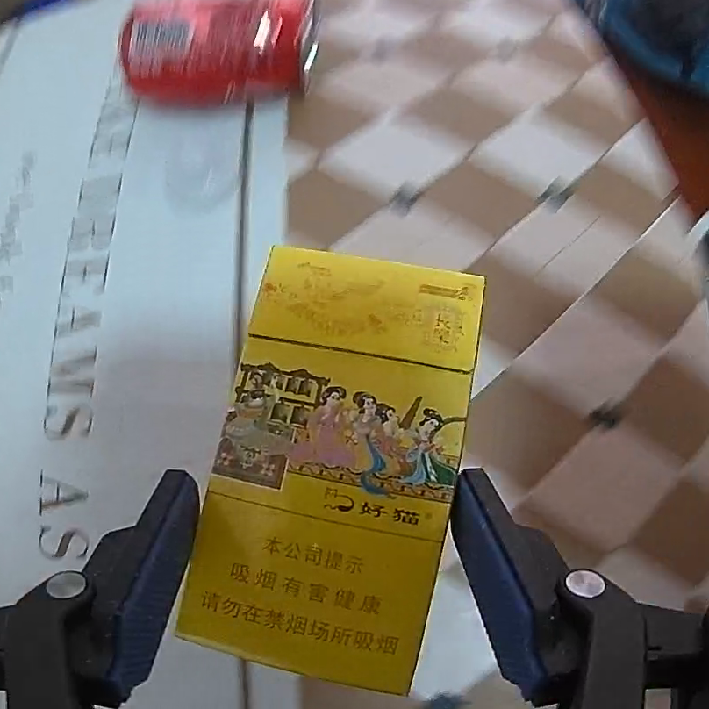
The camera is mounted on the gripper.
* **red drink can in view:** Yes
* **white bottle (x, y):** Not in frame
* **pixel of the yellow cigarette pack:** [345, 472]
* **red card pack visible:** No
